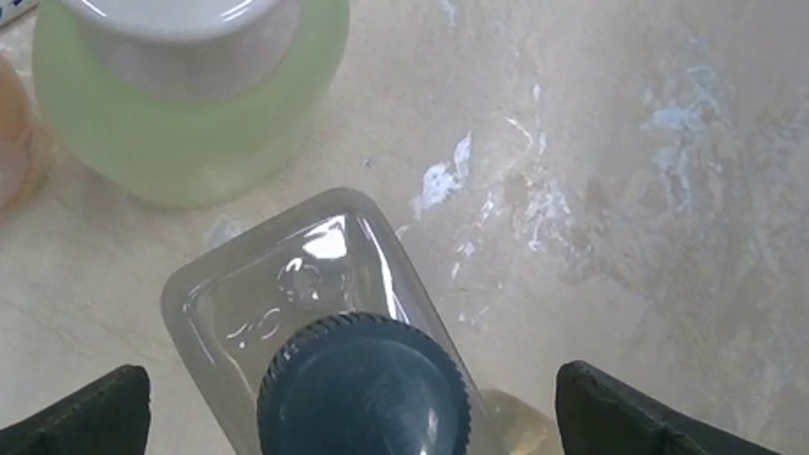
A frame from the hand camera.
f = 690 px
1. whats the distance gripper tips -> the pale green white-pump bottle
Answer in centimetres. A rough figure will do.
8 cm
